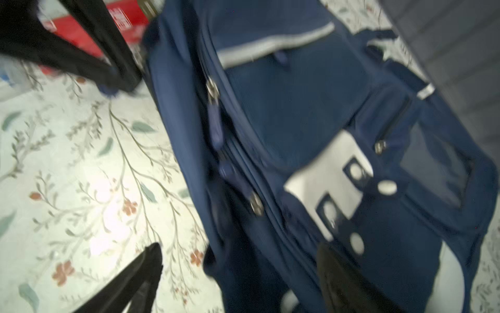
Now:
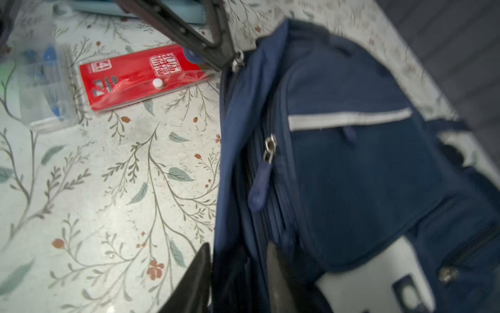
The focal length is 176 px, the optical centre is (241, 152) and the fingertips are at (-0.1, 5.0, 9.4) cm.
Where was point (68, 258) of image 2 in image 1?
[47, 206]
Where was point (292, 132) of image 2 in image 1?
[225, 70]
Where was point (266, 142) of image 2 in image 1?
[207, 86]
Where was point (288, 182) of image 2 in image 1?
[236, 115]
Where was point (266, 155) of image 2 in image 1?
[211, 98]
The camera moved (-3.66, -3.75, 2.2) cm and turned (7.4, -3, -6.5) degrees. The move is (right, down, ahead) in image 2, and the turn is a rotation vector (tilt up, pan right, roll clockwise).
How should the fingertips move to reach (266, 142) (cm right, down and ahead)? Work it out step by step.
In image 1: (207, 86)
Lens distortion: small, but non-square pixels can throw off triangulation
Estimated depth ~ 14.9 cm
Right of the camera = (x - centre x) * depth / focal length = (266 - 241) * 14.9 / 176 = 2.1 cm
Down from the camera = (y - centre y) * depth / focal length = (142 - 152) * 14.9 / 176 = -0.8 cm
From the fingertips = (right, down, depth) - fingertips = (2.1, -0.8, 14.9) - (-0.1, 5.0, 9.4) = (2.2, -5.8, 5.5) cm
Between the fingers? no
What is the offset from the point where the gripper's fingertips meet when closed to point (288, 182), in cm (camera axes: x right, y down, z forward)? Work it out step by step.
In image 1: (236, 115)
Lens distortion: small, but non-square pixels can throw off triangulation
Estimated depth ~ 13.9 cm
Right of the camera ~ 3.7 cm
Down from the camera ~ 2.2 cm
From the fingertips = (right, down, depth) - fingertips = (3.7, 2.2, 13.9) - (-0.1, 5.0, 9.4) = (3.8, -2.8, 4.5) cm
Between the fingers? no
